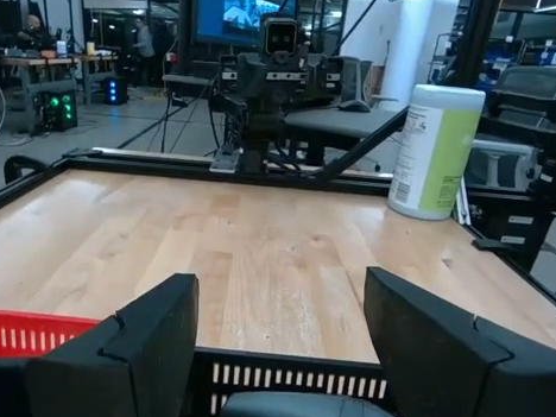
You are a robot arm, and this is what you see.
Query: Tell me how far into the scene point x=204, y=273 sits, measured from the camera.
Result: 43.5 centimetres from the camera.
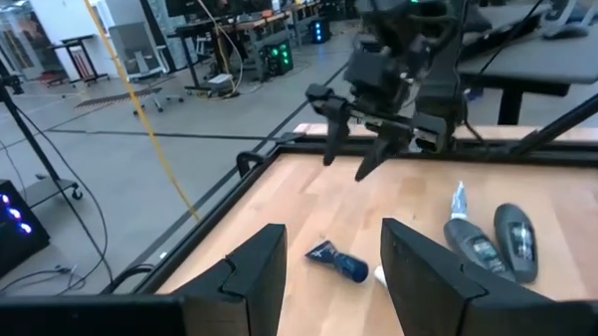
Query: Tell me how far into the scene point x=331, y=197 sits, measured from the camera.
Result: 60.9 centimetres from the camera.
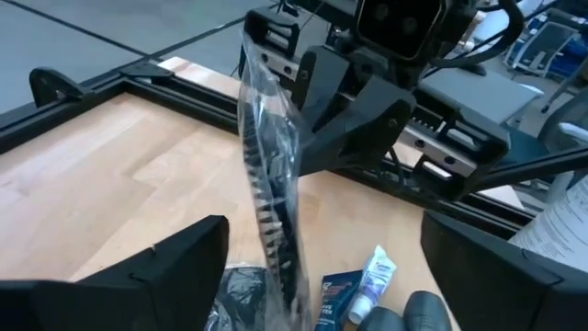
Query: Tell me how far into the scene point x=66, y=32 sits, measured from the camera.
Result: 232.5 centimetres from the camera.
